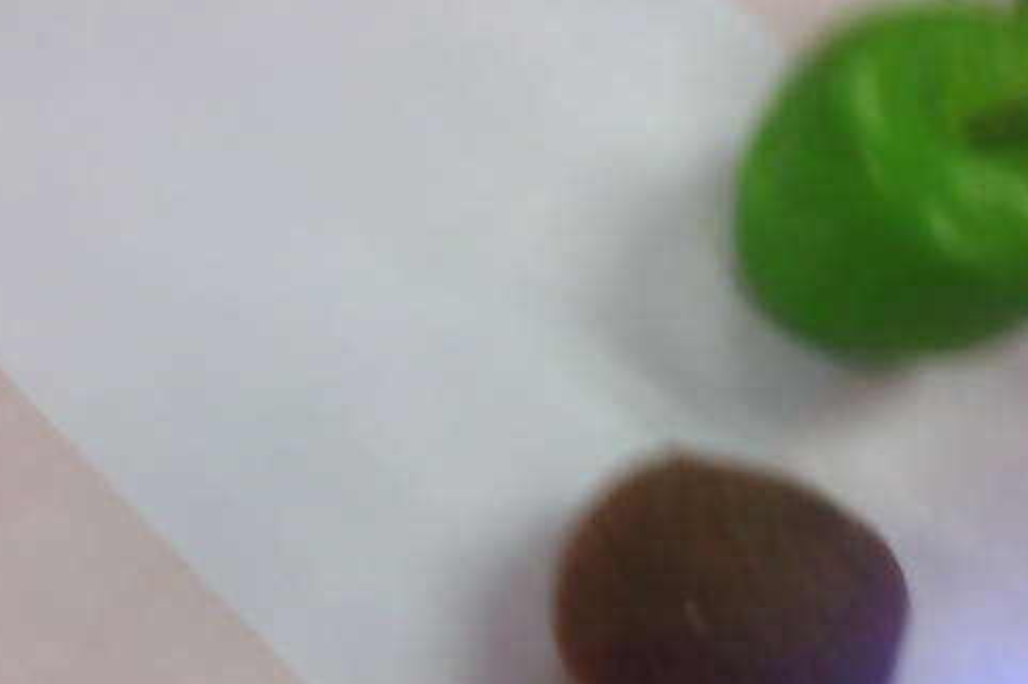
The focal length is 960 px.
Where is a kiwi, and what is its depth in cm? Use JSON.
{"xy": [730, 608], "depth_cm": 17.6}
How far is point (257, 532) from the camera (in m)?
0.22
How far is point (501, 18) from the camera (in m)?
0.26
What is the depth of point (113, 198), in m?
0.23
